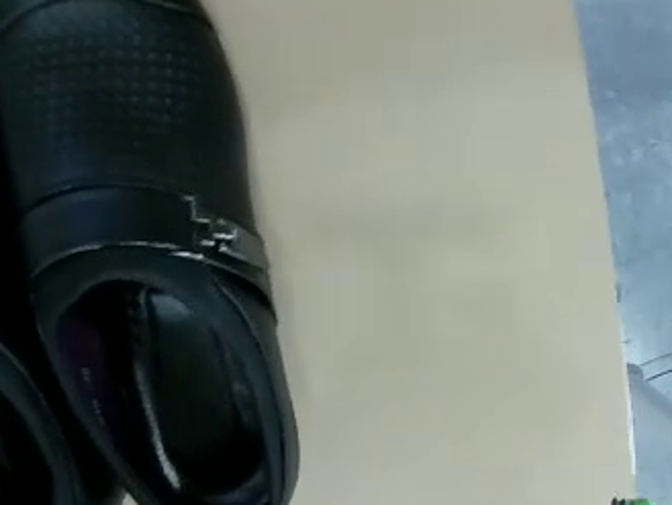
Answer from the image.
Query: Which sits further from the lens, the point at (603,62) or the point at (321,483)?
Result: point at (603,62)
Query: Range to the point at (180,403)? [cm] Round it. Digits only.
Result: 28
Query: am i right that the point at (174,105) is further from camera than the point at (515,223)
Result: No
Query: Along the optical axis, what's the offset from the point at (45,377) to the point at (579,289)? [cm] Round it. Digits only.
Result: 9
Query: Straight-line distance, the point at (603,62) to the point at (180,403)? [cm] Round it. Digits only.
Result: 113
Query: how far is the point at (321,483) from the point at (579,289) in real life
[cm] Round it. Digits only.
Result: 15
